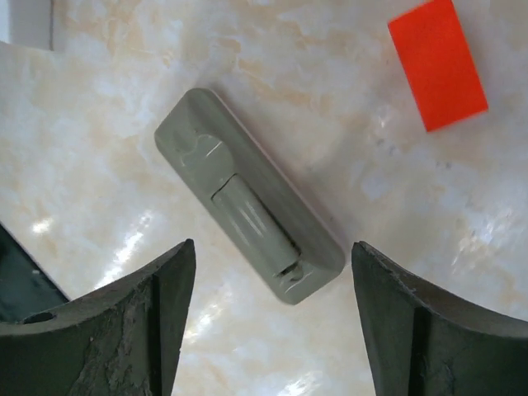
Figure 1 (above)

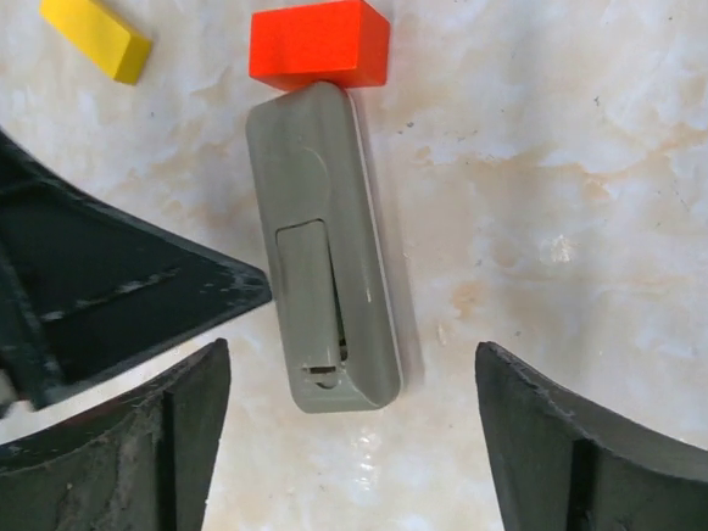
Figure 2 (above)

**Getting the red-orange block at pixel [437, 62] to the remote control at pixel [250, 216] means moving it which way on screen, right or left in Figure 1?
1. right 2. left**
2

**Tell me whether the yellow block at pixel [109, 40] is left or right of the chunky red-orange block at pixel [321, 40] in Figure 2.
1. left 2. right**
1

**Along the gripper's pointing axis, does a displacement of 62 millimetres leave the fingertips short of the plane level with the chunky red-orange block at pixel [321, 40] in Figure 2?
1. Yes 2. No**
1

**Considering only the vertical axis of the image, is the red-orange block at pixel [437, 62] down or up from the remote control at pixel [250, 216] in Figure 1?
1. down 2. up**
2

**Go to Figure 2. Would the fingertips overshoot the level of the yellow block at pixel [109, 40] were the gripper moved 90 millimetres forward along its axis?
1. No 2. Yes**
1

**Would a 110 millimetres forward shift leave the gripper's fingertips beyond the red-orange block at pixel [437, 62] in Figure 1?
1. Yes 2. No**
1

